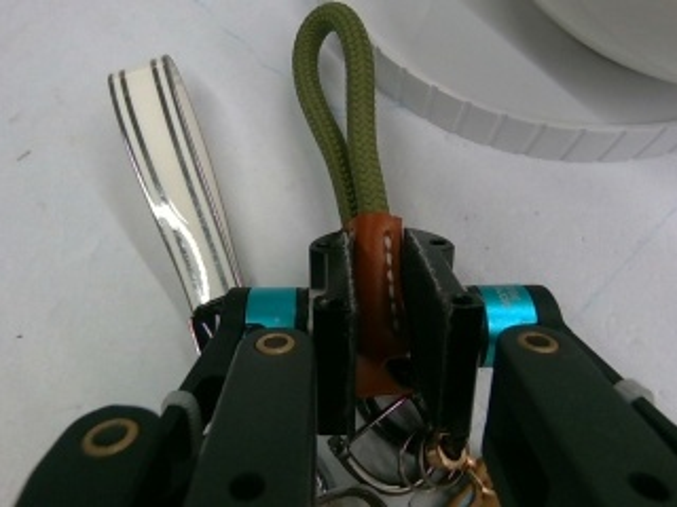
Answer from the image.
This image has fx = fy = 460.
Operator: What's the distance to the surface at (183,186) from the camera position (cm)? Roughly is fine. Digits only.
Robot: 12
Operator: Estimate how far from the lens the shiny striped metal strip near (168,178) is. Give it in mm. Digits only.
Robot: 118
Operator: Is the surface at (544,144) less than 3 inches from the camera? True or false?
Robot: false
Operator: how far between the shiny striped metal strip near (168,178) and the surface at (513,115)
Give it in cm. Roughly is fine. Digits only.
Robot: 9
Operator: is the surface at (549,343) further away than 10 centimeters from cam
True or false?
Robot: false
